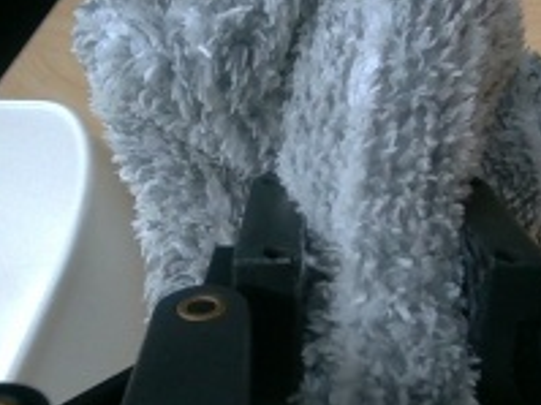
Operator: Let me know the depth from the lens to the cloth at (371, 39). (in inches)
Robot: 3.3in
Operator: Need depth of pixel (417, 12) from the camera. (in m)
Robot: 0.084m
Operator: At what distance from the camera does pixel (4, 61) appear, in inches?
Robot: 24.6in
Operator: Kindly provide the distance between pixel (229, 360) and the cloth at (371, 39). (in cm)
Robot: 4.9cm
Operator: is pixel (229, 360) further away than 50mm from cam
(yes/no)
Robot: Yes
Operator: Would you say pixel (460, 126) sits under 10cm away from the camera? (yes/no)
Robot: Yes
